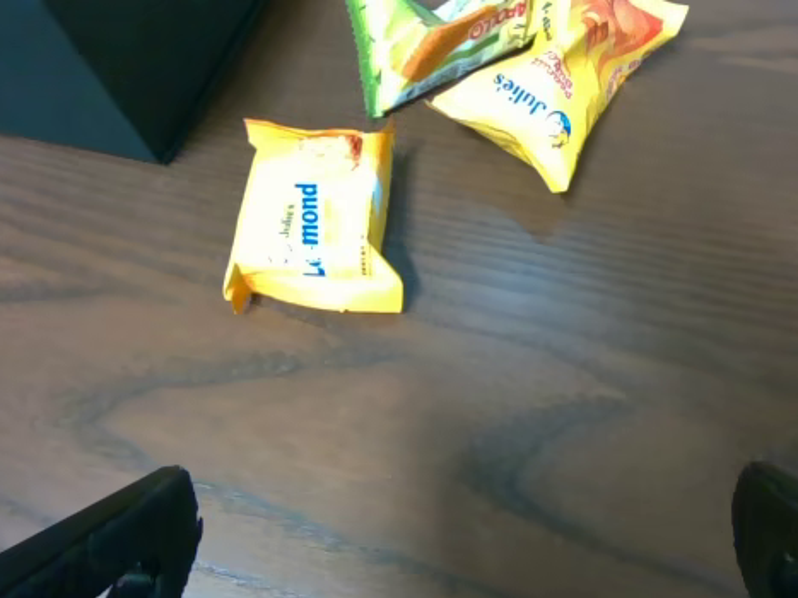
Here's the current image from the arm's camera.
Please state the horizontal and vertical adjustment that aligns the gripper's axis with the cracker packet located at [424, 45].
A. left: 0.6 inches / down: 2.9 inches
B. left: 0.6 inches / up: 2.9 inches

B

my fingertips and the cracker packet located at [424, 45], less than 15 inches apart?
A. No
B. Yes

B

